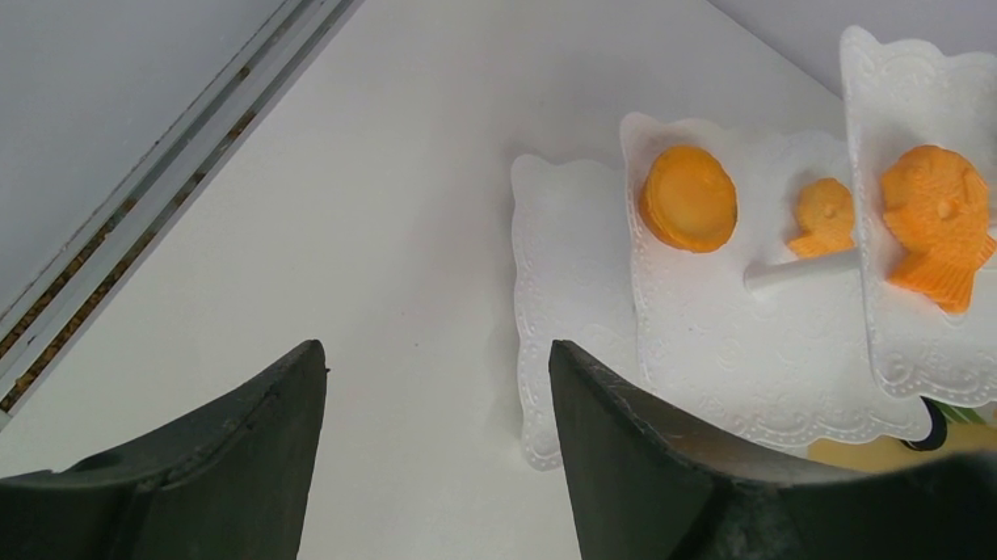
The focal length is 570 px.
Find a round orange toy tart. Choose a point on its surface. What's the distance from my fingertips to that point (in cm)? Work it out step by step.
Where the fingertips would meet: at (437, 353), depth ≈ 14.9 cm
Round orange toy tart: at (688, 197), depth ≈ 30.4 cm
Forward = object depth - fingertip depth = 30.4 - 14.9 = 15.5 cm
Right of the fingertips ≈ 13.4 cm
Down from the fingertips ≈ -6.6 cm
Distance = √(forward² + right² + down²) = √(15.5² + 13.4² + (-6.6)²) = 21.5 cm
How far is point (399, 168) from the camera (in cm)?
45.4
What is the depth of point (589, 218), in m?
0.467
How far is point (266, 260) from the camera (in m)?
0.414
